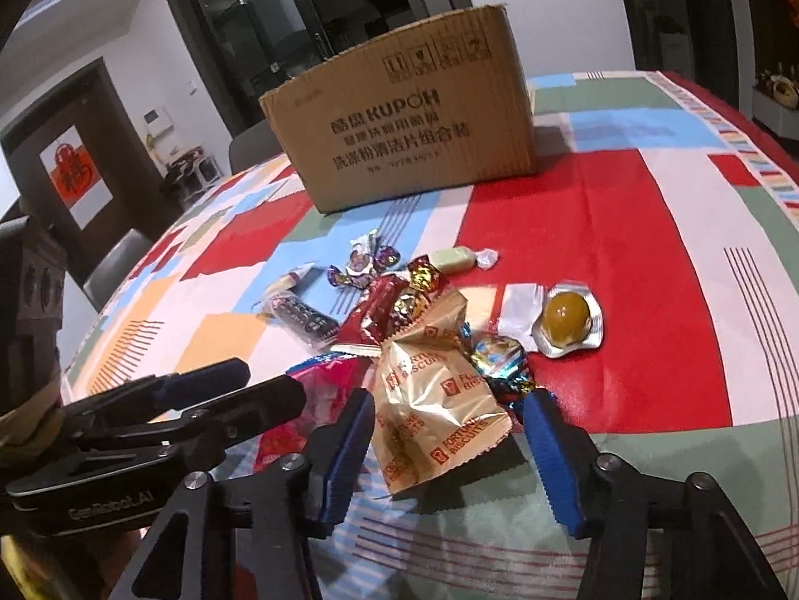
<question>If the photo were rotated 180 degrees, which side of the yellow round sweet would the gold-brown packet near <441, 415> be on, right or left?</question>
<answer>Right</answer>
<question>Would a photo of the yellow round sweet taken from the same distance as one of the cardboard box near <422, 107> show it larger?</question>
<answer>No</answer>
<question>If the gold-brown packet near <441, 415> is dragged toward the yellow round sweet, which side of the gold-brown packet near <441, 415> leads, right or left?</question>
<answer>Right</answer>
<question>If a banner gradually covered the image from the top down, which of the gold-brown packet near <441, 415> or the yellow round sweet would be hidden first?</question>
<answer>The yellow round sweet</answer>
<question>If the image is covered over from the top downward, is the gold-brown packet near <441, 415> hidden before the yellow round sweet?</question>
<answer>No</answer>
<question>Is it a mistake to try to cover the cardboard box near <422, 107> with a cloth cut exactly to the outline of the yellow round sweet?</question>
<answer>Yes</answer>
